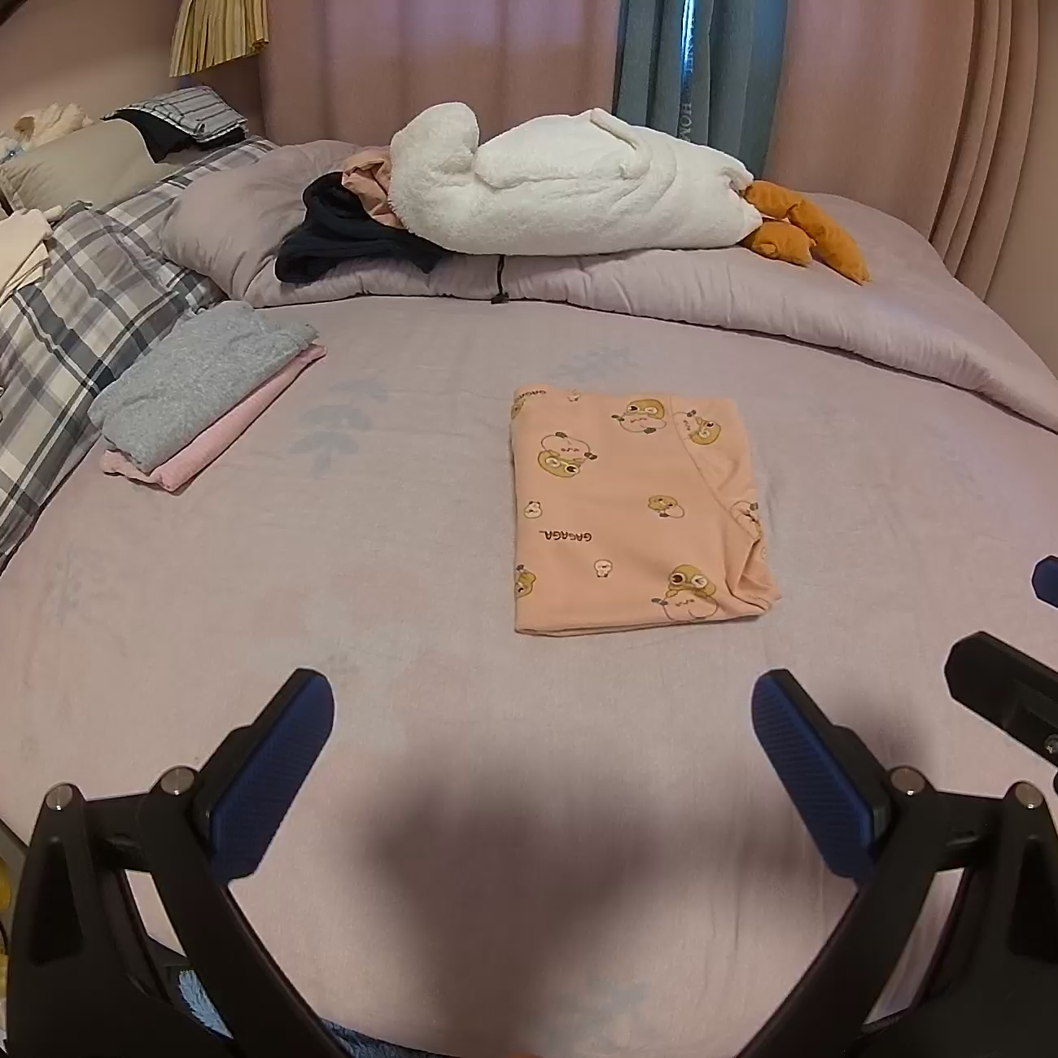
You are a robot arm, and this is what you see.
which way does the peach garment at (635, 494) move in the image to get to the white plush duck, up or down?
up

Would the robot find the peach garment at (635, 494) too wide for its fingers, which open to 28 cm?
no

